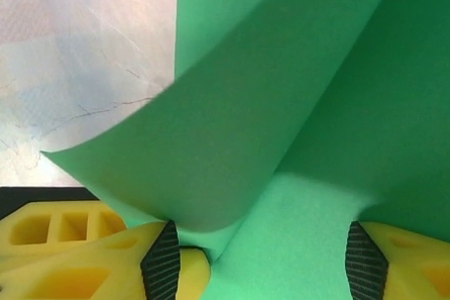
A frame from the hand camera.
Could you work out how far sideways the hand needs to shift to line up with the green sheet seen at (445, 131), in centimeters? 3.3 cm right
